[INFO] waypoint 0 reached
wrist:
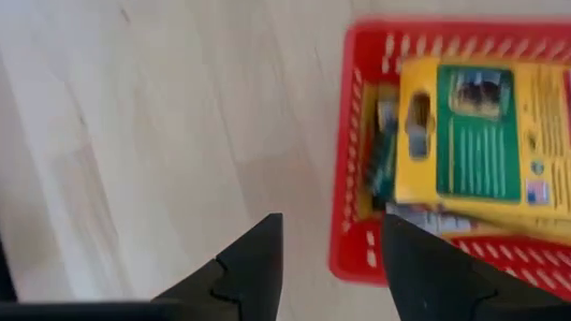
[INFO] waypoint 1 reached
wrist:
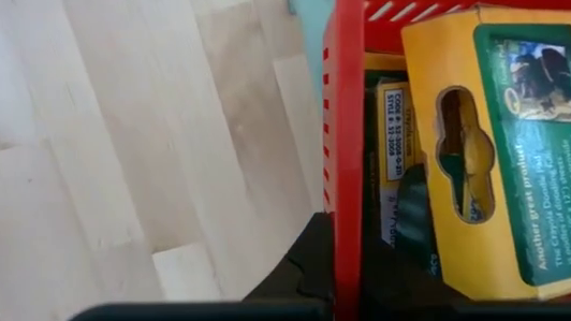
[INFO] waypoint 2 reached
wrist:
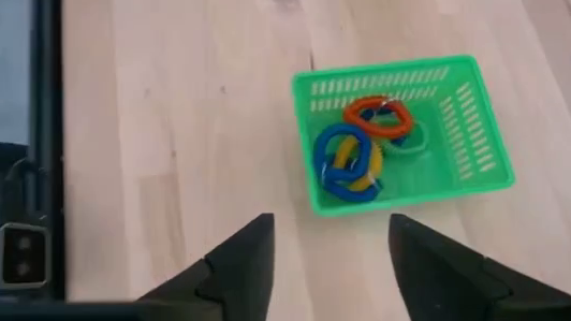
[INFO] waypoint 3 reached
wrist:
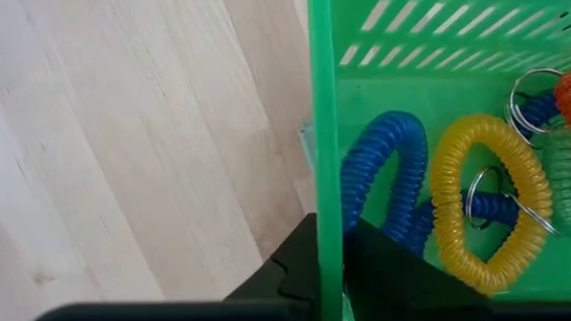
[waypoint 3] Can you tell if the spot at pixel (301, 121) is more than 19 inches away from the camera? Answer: nope
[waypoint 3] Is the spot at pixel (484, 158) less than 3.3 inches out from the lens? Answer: nope
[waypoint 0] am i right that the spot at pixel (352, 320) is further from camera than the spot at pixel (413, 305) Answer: yep
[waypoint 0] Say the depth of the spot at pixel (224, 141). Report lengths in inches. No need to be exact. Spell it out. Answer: nine inches
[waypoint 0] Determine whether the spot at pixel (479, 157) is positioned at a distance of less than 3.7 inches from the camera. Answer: nope
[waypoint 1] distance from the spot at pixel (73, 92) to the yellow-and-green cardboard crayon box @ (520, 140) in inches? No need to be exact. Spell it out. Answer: twelve inches
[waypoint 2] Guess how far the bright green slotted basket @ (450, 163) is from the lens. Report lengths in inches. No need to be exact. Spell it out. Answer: twelve inches
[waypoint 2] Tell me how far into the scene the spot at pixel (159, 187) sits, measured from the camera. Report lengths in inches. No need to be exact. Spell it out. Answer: twelve inches
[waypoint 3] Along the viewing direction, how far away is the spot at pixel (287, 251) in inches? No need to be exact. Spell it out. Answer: three inches
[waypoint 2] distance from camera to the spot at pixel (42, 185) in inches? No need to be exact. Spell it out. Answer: twelve inches
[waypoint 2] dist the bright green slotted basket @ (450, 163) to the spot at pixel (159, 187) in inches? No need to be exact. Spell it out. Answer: ten inches
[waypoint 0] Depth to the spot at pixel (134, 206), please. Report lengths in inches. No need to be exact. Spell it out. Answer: nine inches
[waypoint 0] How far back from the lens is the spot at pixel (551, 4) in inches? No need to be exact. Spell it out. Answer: seven inches
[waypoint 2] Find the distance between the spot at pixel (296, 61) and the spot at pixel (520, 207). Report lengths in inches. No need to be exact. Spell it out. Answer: ten inches
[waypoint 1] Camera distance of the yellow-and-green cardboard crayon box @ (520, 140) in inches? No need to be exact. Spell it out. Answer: four inches
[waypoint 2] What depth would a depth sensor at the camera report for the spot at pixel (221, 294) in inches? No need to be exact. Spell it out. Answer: two inches
